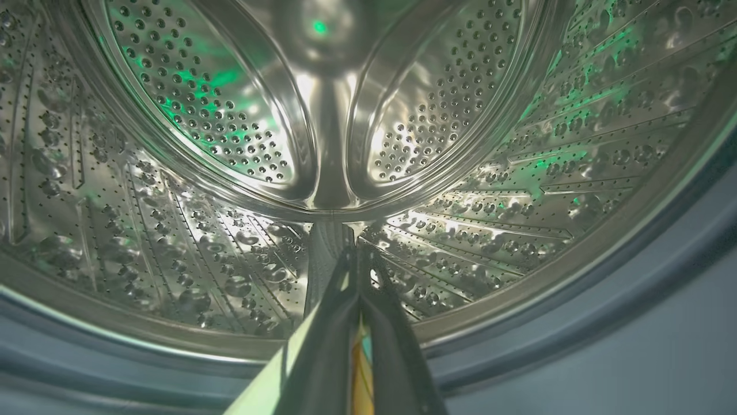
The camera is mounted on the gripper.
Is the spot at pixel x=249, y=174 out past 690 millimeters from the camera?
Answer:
Nope
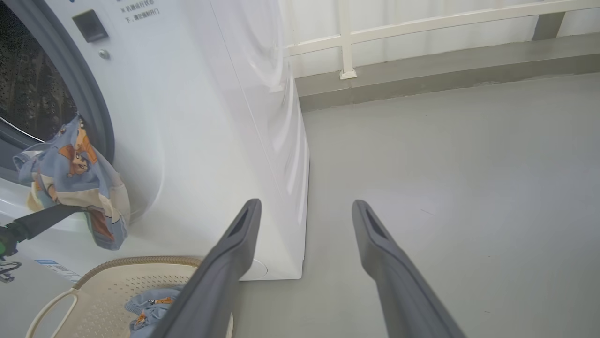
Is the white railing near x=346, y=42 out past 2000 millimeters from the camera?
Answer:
Nope
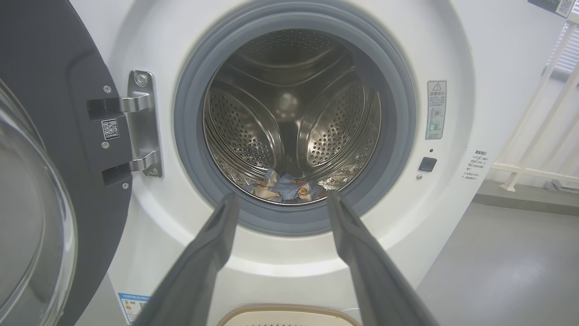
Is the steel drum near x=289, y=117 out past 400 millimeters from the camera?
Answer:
Yep
